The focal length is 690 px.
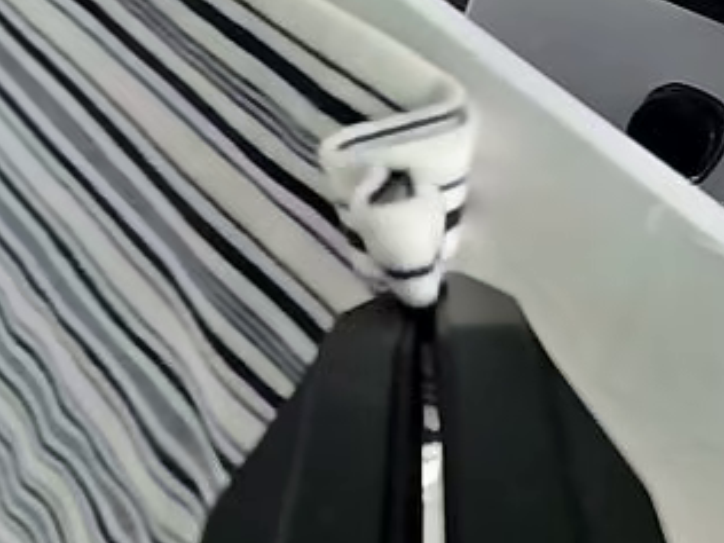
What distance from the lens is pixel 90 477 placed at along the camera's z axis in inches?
7.00

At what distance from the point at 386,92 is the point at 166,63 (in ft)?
0.17

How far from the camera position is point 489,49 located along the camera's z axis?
0.316 feet

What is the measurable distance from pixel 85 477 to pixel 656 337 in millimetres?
145

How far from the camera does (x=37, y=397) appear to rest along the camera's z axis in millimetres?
196

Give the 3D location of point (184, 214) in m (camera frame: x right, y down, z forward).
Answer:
(-0.033, -0.011, 0.130)

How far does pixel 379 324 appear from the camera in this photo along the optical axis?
81 mm

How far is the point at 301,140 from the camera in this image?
10.8cm

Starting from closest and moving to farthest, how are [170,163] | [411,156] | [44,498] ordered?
[411,156] < [170,163] < [44,498]

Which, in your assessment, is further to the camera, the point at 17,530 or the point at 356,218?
the point at 17,530

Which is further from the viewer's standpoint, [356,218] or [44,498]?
[44,498]

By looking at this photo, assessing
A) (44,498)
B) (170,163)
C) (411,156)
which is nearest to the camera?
(411,156)

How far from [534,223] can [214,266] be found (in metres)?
0.06

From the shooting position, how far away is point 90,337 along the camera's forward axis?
0.17 m

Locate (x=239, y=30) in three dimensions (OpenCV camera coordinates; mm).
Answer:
(-20, -39, 115)

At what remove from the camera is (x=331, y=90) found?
0.10m

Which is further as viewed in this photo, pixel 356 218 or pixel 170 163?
pixel 170 163

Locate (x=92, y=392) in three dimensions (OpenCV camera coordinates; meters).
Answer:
(-0.066, 0.030, 0.171)

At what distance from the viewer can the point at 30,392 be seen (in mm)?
186

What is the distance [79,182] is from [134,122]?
0.086 feet

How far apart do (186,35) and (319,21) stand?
3.1cm

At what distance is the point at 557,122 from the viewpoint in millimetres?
98
